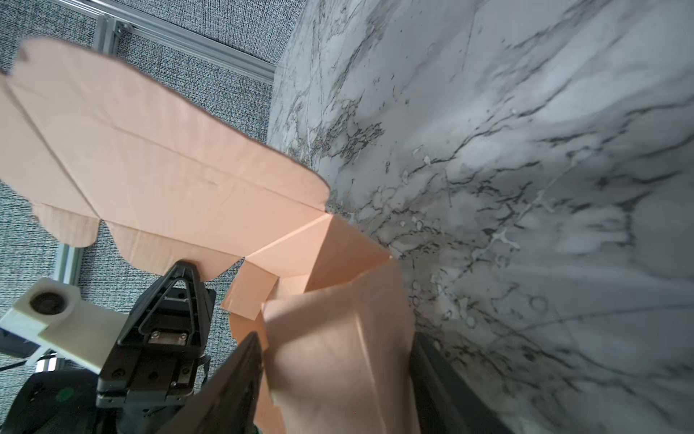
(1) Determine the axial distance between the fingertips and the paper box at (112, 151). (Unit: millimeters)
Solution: 36 millimeters.
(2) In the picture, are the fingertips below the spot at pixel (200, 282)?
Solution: Yes.
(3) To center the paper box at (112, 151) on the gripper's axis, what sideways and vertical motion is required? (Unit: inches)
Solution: 3.7 inches left, 2.5 inches up.
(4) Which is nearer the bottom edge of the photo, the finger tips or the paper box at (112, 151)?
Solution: The finger tips.
